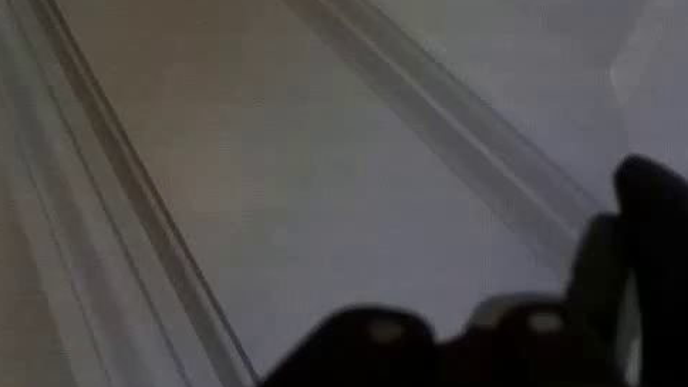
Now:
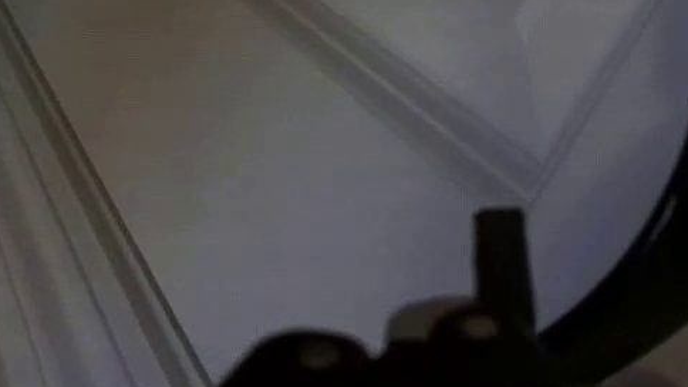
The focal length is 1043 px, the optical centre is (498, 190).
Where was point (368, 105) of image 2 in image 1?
[430, 138]
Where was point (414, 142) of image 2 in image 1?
[485, 191]
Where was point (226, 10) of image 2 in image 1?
[264, 1]
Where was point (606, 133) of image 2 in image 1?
out of view
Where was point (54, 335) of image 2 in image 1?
[123, 364]
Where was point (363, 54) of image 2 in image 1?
[419, 74]
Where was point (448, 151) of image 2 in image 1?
[525, 206]
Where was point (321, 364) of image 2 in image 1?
on the gripper
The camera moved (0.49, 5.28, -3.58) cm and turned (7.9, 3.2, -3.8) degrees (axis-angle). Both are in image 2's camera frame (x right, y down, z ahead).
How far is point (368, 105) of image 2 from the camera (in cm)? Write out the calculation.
In image 1: (430, 138)
Lens distortion: small
With the camera's turn undone = (430, 138) rotated by (-7.9, -3.2, 3.8) degrees = (370, 276)
Parallax in y = 276 - 105 = 171 px
Pixels from centre = 276 - 190 = 86 px
Depth = (focal length * move down - pixels from centre * move ahead) / parallax = (1043 * 5.28 - 86 * (-3.58)) / 171 = (5507.04 - (-307.88)) / 171 = 5814.92 / 171 = 34.0 cm
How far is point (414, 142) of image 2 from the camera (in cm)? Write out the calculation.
In image 1: (485, 191)
Lens distortion: small
With the camera's turn undone = (485, 191) rotated by (-7.9, -3.2, 3.8) degrees = (421, 333)
Parallax in y = 333 - 142 = 191 px
Pixels from centre = 333 - 190 = 143 px
Depth = (focal length * move down - pixels from centre * move ahead) / parallax = (1043 * 5.28 - 143 * (-3.58)) / 191 = (5507.04 - (-511.94)) / 191 = 6018.98 / 191 = 31.5 cm
